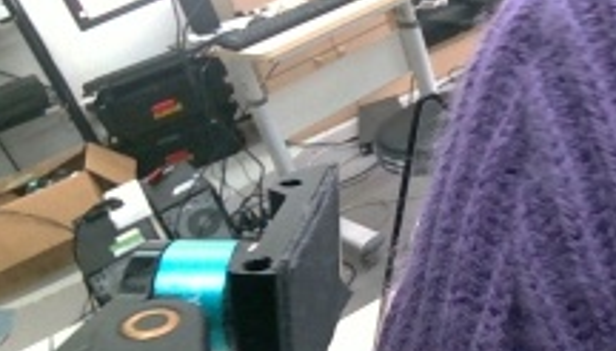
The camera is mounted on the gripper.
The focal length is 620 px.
between the point at [443, 275] and the point at [109, 184] which is further from camera
[a] the point at [109, 184]
[b] the point at [443, 275]
a

I'm trying to figure out if the point at [181, 141] or the point at [551, 41] is closer to the camera. Which?
[a] the point at [551, 41]
[b] the point at [181, 141]
a

In three-dimensional space, how far apart are the point at [443, 275] and the point at [109, 184]?
[a] 1.70 metres
[b] 2.42 metres
b

